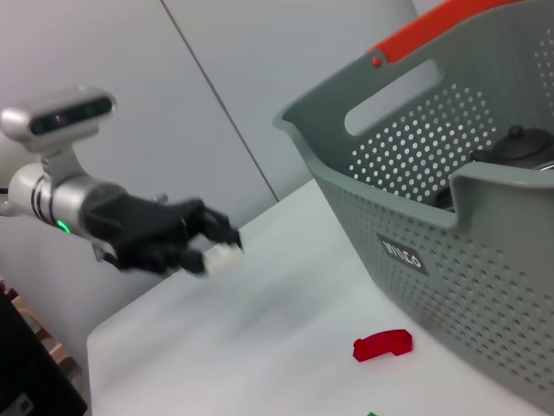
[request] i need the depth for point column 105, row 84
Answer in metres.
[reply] Roughly 0.779 m
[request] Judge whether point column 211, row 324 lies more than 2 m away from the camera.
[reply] Nope
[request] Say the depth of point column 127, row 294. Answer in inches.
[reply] Roughly 33.7 in
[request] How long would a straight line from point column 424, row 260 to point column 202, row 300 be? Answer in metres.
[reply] Roughly 0.424 m
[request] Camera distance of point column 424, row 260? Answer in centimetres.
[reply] Roughly 35.4 cm
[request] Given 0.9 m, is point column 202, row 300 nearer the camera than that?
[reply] Yep
